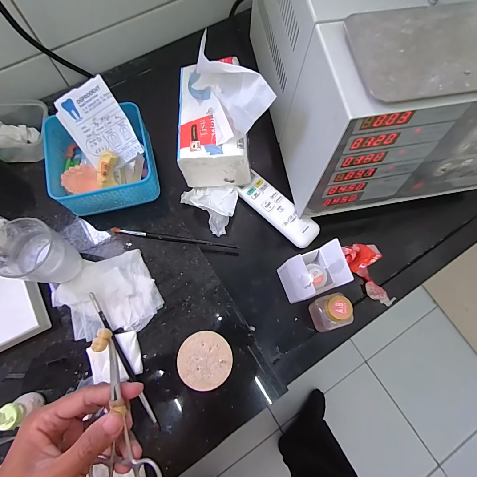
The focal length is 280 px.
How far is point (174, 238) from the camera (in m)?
0.406
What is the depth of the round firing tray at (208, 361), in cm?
36.2
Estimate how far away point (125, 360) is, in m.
0.351
